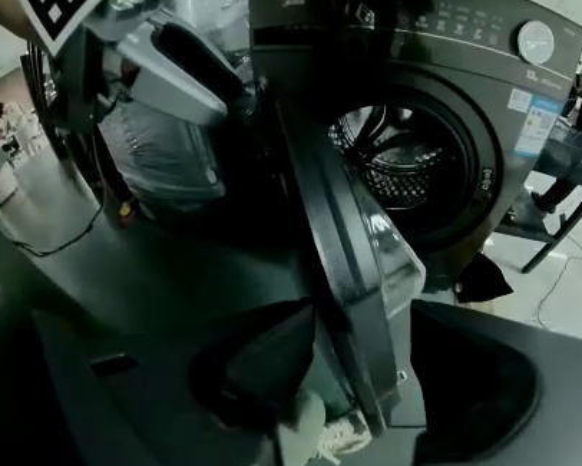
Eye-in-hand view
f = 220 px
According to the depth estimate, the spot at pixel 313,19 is 25.1 centimetres from the camera.
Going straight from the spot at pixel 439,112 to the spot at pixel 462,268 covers 49.3 centimetres.
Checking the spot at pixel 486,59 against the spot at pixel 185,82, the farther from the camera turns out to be the spot at pixel 486,59.
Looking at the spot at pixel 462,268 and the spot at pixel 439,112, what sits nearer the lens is the spot at pixel 439,112.
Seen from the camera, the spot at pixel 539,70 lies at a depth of 11.9 centimetres.
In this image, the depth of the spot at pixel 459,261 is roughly 50.0 centimetres.
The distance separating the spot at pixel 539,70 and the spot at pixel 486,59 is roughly 9.2 centimetres.
